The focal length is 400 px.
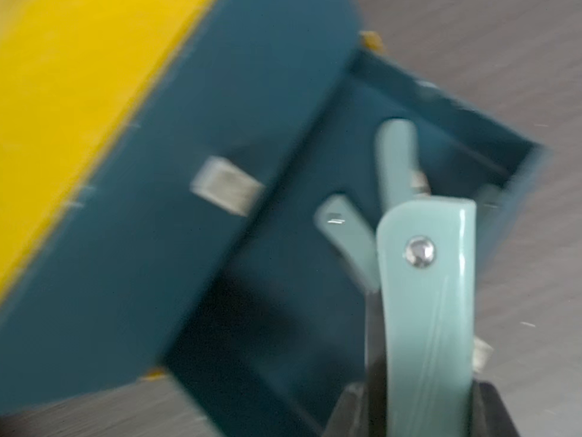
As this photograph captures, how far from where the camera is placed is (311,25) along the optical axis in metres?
0.168

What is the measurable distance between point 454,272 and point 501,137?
129 millimetres

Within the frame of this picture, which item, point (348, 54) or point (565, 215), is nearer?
point (348, 54)

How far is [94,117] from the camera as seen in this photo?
149 millimetres

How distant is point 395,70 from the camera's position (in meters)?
0.202

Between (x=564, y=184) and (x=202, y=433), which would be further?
(x=202, y=433)

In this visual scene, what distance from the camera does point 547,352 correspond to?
0.798 ft

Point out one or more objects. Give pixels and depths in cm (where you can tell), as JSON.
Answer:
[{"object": "teal knife", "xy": [425, 284], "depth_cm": 7.8}, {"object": "open blue drawer", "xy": [513, 192]}]

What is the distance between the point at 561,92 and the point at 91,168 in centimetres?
30.5

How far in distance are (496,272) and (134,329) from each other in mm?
223

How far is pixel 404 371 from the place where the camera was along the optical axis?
0.264 ft

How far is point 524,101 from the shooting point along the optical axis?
280 mm

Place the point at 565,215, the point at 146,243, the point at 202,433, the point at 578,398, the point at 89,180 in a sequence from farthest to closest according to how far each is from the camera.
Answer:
1. the point at 202,433
2. the point at 565,215
3. the point at 578,398
4. the point at 146,243
5. the point at 89,180

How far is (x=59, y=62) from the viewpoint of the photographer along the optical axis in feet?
0.536

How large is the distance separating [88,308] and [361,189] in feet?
0.485

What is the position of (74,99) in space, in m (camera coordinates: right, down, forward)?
(-0.067, -0.037, 0.155)

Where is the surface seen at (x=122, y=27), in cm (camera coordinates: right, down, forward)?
(-5.4, -6.1, 15.3)

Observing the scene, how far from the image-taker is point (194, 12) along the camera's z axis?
140 millimetres
